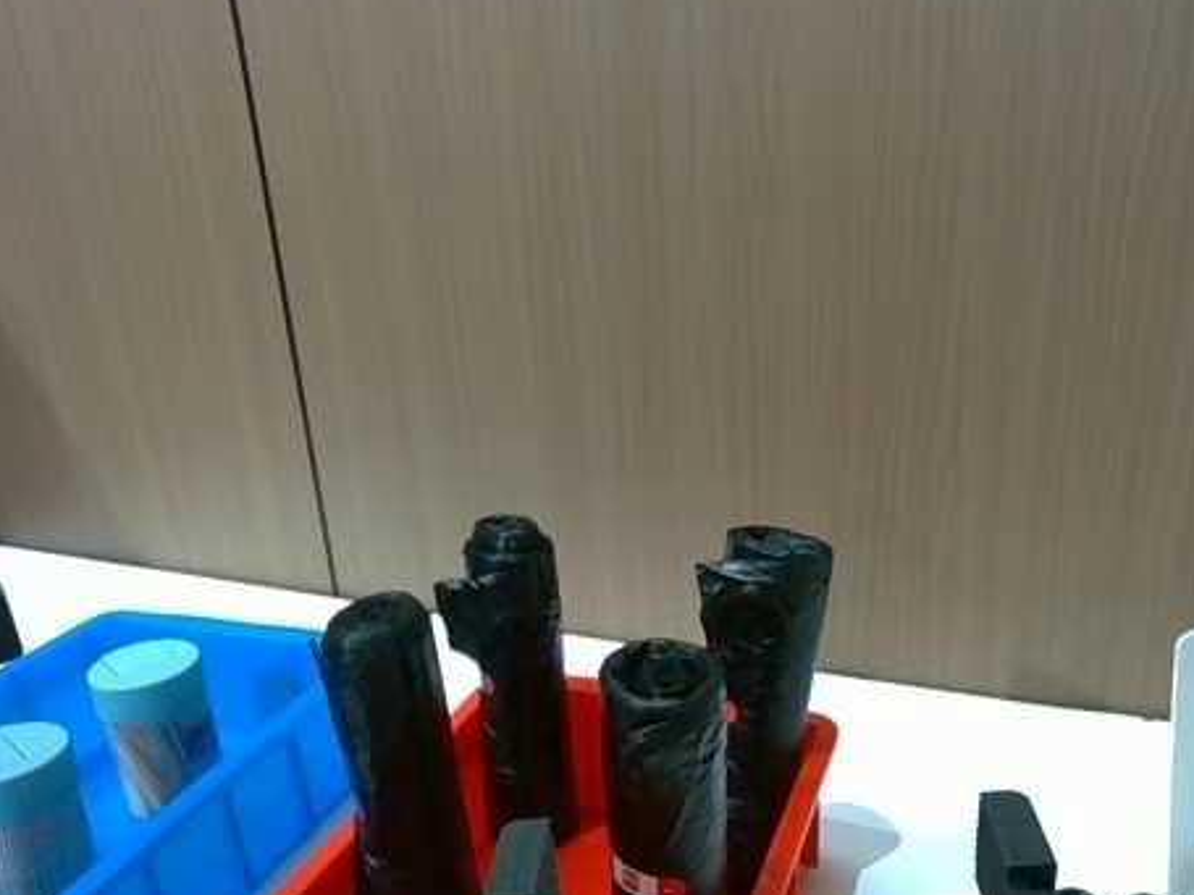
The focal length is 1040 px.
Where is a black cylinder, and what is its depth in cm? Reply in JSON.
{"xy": [662, 688], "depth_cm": 34.2}
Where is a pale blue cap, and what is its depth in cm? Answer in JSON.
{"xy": [3, 775], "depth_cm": 40.2}
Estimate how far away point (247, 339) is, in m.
0.708
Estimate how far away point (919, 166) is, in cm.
53.7
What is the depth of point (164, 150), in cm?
67.5
